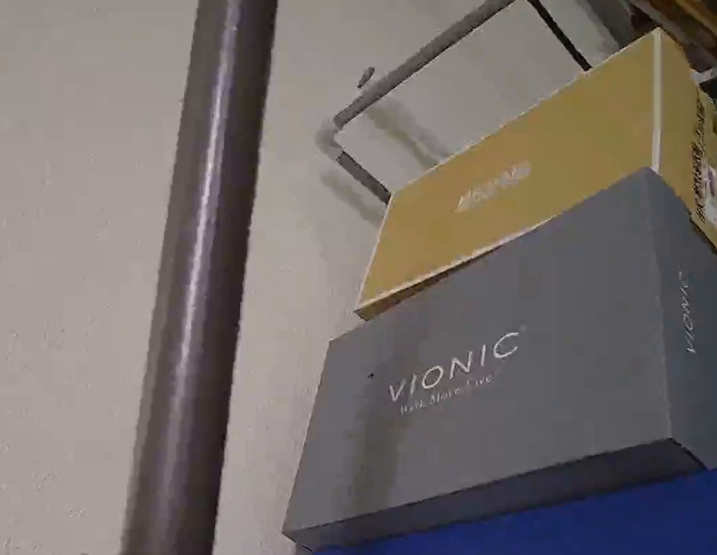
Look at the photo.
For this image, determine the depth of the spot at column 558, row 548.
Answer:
From the lens, the spot at column 558, row 548 is about 0.340 m away.
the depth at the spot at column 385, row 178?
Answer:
In this image, the depth of the spot at column 385, row 178 is roughly 0.817 m.
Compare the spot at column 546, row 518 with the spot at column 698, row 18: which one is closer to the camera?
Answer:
In the depth comparison of the spot at column 546, row 518 and the spot at column 698, row 18, the closer one is the spot at column 546, row 518.
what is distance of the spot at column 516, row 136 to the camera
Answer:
The spot at column 516, row 136 is at a depth of 0.572 m.
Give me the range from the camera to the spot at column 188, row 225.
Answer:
Seen from the camera, the spot at column 188, row 225 lies at a depth of 0.126 m.
